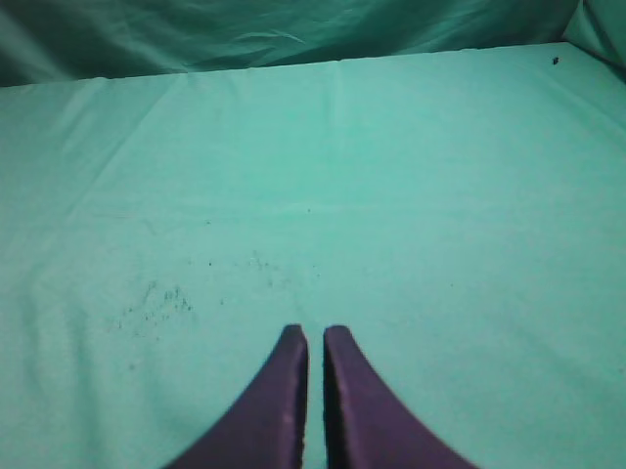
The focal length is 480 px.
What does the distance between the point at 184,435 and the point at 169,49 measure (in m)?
0.618

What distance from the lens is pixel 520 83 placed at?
52.7cm

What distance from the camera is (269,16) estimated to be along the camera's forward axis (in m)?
0.680

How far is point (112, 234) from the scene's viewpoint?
40.9 cm

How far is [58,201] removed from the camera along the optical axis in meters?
0.461

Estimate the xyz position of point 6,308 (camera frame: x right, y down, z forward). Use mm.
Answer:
(-224, 66, 351)

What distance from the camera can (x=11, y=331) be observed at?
33.1 centimetres

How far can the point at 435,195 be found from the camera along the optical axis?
394mm

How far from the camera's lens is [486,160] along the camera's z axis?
422 mm

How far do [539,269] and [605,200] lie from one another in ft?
0.306

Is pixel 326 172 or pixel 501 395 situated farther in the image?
pixel 326 172

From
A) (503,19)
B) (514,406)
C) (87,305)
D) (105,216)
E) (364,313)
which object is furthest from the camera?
(503,19)

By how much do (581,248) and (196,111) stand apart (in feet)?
1.456

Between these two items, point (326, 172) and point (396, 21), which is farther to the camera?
point (396, 21)

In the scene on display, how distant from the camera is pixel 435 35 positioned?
2.082 feet

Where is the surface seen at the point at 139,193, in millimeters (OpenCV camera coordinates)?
(-166, -22, 455)

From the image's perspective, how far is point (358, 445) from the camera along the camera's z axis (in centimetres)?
6.9

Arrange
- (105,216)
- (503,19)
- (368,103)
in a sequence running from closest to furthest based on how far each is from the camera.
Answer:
(105,216)
(368,103)
(503,19)

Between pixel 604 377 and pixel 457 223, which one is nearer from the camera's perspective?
pixel 604 377

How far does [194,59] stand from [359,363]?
28.39 inches

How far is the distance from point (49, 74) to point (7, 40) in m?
0.071

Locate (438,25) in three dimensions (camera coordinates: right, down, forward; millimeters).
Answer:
(160, -249, 628)
